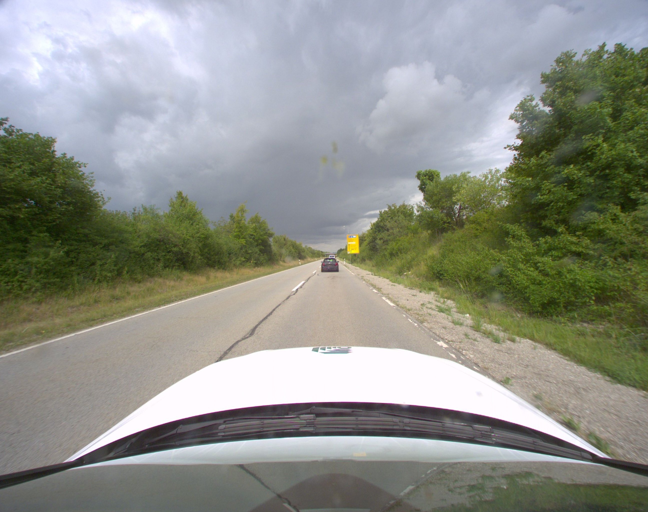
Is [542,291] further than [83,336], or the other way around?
[542,291]

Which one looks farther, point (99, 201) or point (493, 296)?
point (99, 201)

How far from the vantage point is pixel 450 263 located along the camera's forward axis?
1153 cm

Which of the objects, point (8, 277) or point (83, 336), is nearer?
point (83, 336)

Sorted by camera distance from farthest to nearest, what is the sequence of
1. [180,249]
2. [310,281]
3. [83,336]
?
1. [180,249]
2. [310,281]
3. [83,336]

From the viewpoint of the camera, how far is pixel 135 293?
34.6ft

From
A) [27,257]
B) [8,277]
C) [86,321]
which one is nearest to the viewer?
[86,321]

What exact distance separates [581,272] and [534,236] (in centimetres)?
333

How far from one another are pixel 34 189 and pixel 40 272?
2827mm

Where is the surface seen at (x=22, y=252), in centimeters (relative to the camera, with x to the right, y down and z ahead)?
(-1026, -6, 813)

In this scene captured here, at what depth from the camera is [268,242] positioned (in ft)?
123

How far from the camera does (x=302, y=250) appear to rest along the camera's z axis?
3106 inches

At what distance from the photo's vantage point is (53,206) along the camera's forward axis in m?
9.01

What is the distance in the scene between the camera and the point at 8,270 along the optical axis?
7486 mm

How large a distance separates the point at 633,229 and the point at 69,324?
45.4ft

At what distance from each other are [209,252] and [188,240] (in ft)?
11.8

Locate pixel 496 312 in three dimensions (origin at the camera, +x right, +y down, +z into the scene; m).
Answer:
(4.57, 1.55, 6.61)

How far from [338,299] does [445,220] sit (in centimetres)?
1518

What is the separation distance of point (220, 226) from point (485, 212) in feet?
93.1

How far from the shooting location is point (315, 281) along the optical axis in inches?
597

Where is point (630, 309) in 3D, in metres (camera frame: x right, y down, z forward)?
(6.22, 1.12, 4.99)

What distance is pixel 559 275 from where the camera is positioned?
5.88 m

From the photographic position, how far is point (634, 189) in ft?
20.3
